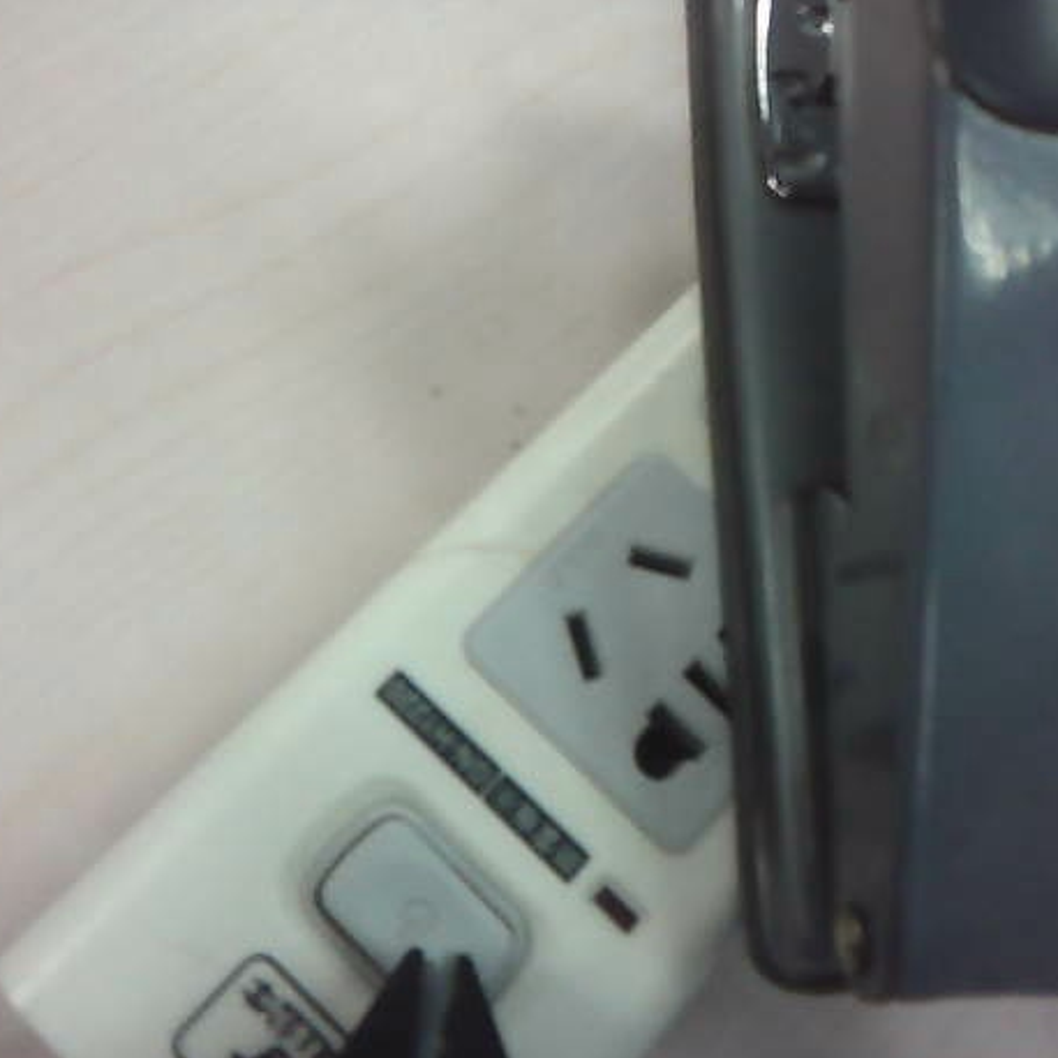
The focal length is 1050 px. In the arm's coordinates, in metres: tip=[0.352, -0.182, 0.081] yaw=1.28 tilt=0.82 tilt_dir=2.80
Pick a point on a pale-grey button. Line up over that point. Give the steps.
Pale-grey button: pixel (410, 883)
Spot straight below the gripper: (440, 963)
Gap right in the picture ~ -0.003 m
Gap up in the picture ~ 0.007 m
Picture right, in the arm's axes = (cos(yaw), sin(yaw)) = (cos(1.28), sin(1.28)) = (0.287, 0.958)
Picture up, in the arm's axes = (-sin(yaw), cos(yaw)) = (-0.958, 0.287)
Move = gap right * picture right + gap up * picture up = -0.003 * (0.287, 0.958) + 0.007 * (-0.958, 0.287) = (-0.008, -0.001) m
Target = tip + move = (0.352, -0.182) + (-0.008, -0.001) = (0.344, -0.183) m
Length of the move = sqrt((-0.008)**2 + (-0.001)**2) = 0.008 m
Lined up before moving (within 0.02 m)? 0.008 < 0.02, so yes
